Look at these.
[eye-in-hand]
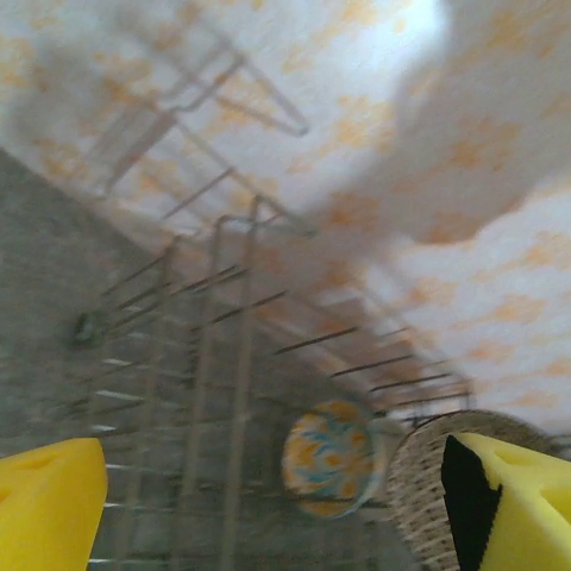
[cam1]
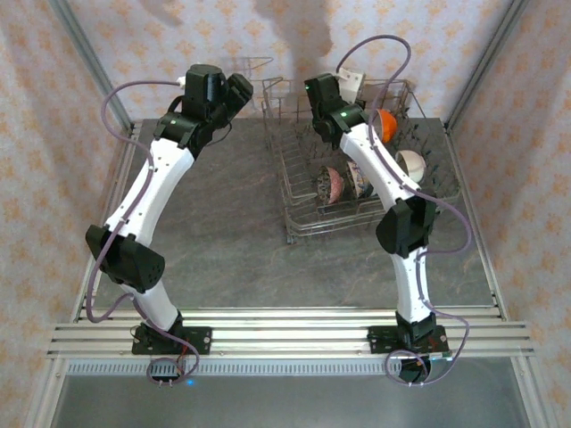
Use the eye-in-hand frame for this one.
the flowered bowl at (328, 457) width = 11.7 centimeters
